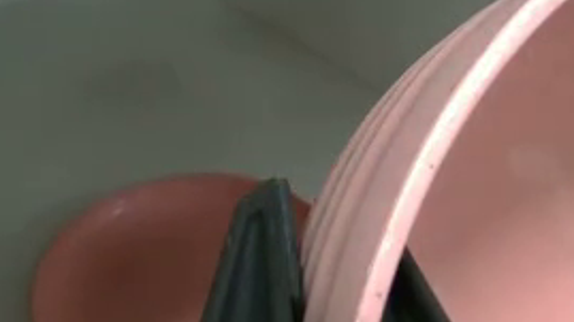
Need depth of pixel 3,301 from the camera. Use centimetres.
38.7 centimetres.
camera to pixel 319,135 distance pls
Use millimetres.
563 millimetres.
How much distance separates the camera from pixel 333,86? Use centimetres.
59.9 centimetres.
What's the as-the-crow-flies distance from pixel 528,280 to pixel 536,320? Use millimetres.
11 millimetres.
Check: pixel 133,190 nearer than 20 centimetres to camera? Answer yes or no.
No.
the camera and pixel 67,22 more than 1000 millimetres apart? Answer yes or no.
No.
